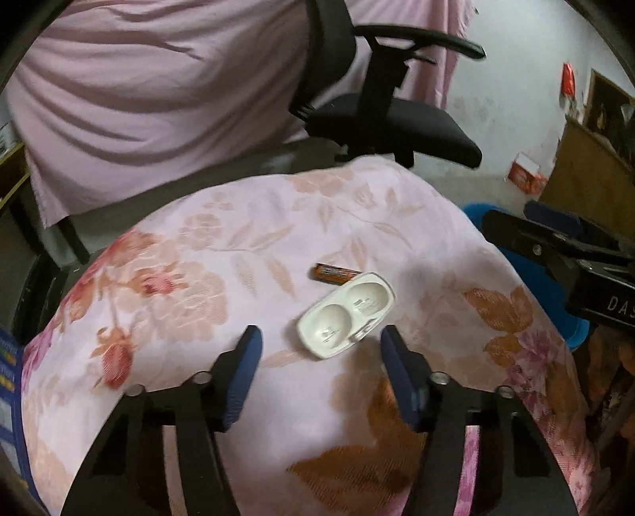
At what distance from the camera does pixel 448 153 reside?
411 millimetres

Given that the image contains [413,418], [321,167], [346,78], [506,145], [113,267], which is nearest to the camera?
[413,418]

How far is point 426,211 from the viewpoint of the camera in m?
0.18

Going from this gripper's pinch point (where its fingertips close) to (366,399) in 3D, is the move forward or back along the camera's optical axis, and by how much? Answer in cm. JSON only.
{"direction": "back", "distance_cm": 3.1}

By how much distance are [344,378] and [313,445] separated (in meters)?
0.04

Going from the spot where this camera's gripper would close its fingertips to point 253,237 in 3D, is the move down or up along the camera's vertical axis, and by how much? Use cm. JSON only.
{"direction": "up", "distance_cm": 5.5}

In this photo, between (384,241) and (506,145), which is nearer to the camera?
(384,241)

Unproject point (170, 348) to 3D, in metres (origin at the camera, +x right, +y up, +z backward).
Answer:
(-0.080, -0.044, -0.110)

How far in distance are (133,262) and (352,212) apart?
0.17 m

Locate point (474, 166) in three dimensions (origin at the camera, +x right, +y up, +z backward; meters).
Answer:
(0.340, 0.221, -0.420)

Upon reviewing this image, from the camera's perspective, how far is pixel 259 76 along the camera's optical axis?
1.980 feet

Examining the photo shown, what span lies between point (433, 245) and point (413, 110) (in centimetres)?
57.8

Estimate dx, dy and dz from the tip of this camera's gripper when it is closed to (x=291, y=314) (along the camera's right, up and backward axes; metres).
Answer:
(-0.015, 0.009, -0.003)

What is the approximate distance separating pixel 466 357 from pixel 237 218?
0.17m

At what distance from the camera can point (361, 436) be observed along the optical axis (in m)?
0.09

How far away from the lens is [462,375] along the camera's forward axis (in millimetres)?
103

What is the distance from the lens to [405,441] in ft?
0.27

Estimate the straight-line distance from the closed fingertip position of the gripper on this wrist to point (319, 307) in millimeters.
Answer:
13

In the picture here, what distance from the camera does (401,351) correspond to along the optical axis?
91mm

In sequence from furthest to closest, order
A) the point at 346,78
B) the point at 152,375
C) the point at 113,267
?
the point at 346,78 > the point at 113,267 > the point at 152,375

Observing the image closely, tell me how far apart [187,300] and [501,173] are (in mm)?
2257

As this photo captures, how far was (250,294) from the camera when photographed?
0.14m

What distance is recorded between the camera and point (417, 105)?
59.9cm

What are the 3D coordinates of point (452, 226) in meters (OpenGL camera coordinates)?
(0.104, 0.032, -0.167)

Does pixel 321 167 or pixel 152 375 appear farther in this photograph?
pixel 321 167

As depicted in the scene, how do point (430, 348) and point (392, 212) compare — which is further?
point (392, 212)

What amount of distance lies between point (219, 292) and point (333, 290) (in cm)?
6.8
